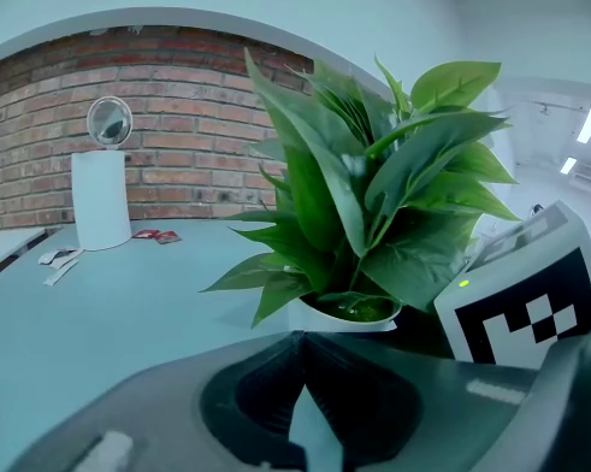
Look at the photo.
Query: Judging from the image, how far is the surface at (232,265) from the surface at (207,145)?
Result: 44.7 centimeters.
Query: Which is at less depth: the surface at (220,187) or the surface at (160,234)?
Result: The surface at (160,234).
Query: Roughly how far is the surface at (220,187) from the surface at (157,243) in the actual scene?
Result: 30.5 centimeters.
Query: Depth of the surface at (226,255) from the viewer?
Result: 37.4 centimeters.
